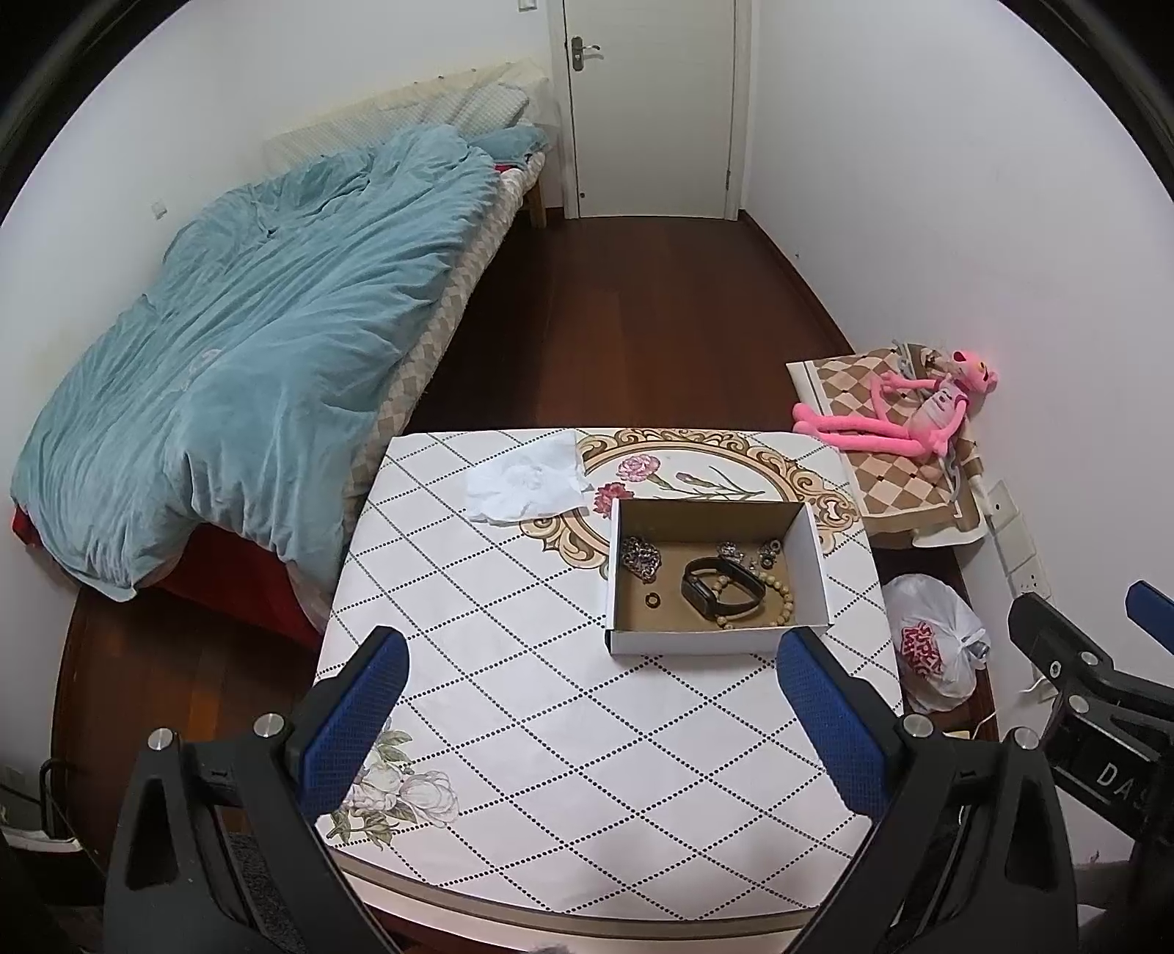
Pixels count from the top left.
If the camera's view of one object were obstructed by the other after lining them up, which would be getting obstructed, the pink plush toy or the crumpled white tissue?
the pink plush toy
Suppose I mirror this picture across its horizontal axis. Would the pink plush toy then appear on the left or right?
right
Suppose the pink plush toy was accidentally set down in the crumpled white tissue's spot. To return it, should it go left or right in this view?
right
